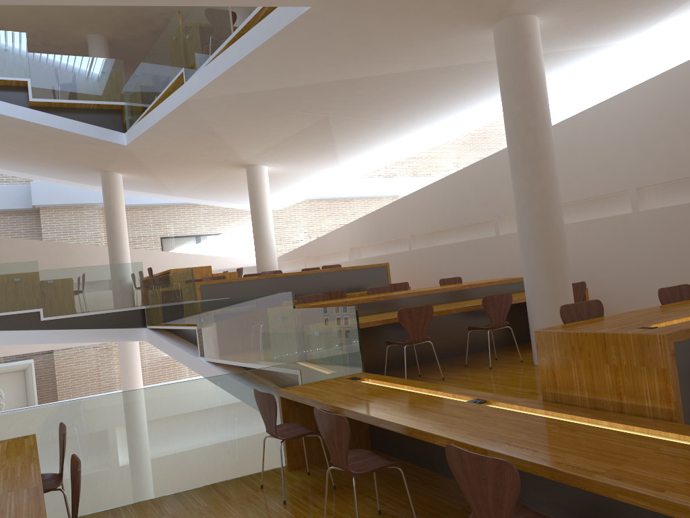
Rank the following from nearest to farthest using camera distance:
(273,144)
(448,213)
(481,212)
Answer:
(481,212) → (448,213) → (273,144)

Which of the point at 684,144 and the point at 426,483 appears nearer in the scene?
the point at 426,483

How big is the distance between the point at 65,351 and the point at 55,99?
6.46 metres

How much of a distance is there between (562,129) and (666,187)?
1.46 m

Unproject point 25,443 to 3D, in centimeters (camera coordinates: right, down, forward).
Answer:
(-194, 112, 362)

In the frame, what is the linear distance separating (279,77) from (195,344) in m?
4.24

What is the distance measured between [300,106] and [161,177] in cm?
594

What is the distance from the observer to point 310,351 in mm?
5619

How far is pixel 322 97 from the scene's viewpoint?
7869 mm

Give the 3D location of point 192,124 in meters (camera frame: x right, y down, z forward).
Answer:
(-2.28, -2.01, 8.92)

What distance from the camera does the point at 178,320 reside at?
887cm

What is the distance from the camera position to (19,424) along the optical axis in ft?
12.7

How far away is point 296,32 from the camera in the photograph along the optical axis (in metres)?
5.61

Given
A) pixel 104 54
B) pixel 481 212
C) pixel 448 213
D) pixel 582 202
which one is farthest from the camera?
pixel 104 54

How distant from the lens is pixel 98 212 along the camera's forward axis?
14526mm

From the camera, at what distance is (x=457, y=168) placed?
943 cm

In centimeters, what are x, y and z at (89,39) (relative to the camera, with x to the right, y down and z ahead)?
(-548, -472, 1285)

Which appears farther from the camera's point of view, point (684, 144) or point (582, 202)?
point (582, 202)

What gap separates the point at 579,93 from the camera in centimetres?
733

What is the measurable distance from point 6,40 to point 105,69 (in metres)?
1.52

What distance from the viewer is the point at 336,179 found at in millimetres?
12909

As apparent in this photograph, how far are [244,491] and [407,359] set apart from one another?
268 centimetres
